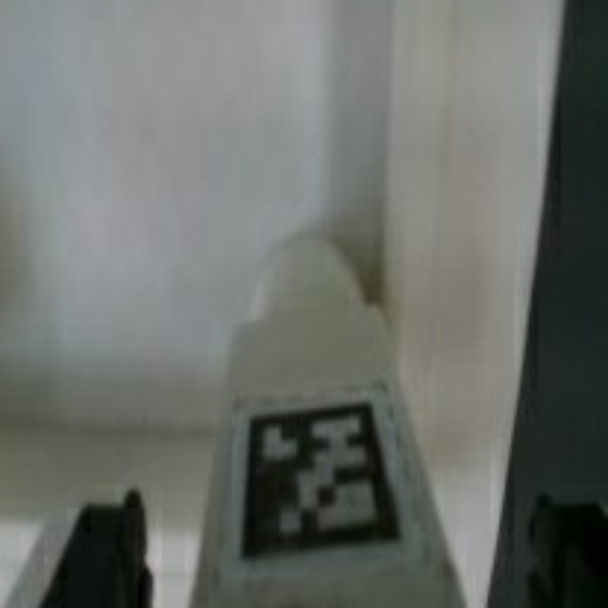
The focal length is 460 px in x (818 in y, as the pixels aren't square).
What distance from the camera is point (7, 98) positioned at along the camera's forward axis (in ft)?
0.38

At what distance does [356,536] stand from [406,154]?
0.163 ft

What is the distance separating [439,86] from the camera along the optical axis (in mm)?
91

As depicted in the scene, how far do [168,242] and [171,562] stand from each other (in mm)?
46

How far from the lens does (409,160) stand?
94 mm

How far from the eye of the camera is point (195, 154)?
4.65 inches

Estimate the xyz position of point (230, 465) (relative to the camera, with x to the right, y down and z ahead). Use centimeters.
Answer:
(-1.1, 1.4, 7.2)

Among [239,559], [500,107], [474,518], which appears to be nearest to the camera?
[239,559]

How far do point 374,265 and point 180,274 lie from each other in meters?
0.05

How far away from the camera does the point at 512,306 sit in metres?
0.10

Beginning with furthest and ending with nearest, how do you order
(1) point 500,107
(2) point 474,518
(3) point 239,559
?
1. (2) point 474,518
2. (1) point 500,107
3. (3) point 239,559

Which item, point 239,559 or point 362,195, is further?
point 362,195

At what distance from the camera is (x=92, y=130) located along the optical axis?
117mm

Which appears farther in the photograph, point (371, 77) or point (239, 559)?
point (371, 77)

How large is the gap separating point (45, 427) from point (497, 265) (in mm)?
122

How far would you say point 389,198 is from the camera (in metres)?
0.12

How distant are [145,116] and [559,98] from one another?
106 mm

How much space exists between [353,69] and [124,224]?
63 mm

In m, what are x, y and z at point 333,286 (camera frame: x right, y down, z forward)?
(0.007, -0.002, 0.115)

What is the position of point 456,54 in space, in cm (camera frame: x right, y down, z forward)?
(3.0, -2.7, 9.0)

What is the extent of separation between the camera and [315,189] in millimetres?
120

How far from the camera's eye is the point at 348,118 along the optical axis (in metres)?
0.12

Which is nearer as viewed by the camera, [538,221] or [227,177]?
[538,221]
